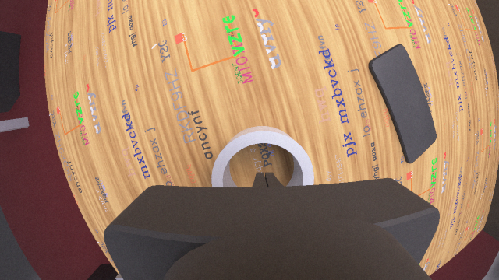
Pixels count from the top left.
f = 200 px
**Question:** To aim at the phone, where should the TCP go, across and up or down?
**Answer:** 19.1 cm right, then 6.5 cm up

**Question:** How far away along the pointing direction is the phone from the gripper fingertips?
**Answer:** Approximately 6.9 cm

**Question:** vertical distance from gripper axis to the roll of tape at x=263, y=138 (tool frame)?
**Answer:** 2.1 cm up

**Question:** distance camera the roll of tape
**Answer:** Approximately 17.3 cm

